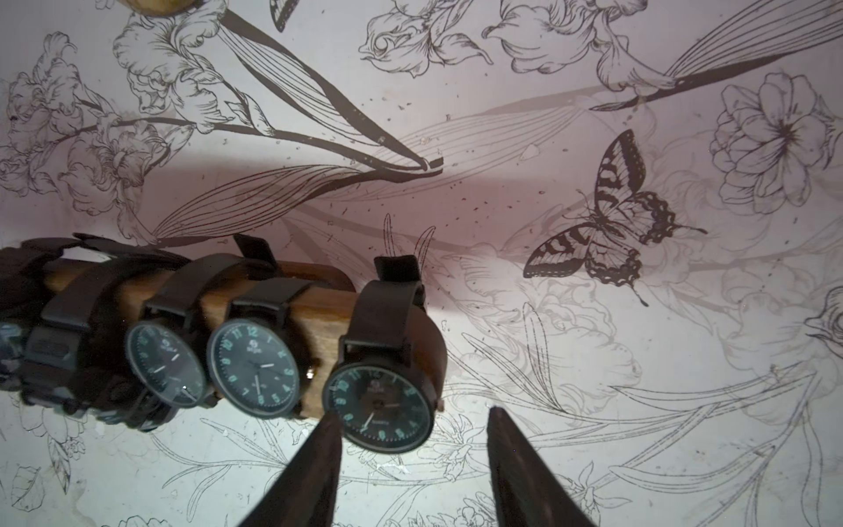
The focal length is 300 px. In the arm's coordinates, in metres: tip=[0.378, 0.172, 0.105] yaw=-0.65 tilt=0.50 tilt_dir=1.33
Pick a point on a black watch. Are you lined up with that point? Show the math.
Black watch: pixel (379, 390)
Going straight down, the gripper lands at: (419, 419)
Offset right in the image ≈ -0.013 m
Offset up in the image ≈ 0.009 m
Image right, in the arm's axes = (cos(yaw), sin(yaw)) = (cos(-0.65), sin(-0.65)) = (0.796, -0.605)
Image up, in the arm's axes = (-sin(yaw), cos(yaw)) = (0.605, 0.796)
Move = offset right * image right + offset up * image up = -0.013 * (0.796, -0.605) + 0.009 * (0.605, 0.796) = (-0.005, 0.015) m
Goal = tip + move = (0.378, 0.172) + (-0.005, 0.015) = (0.373, 0.187) m
Length of the move = sqrt((-0.005)^2 + 0.015^2) = 0.016 m
Lined up (within 0.02 m)? 0.016 < 0.02, so yes
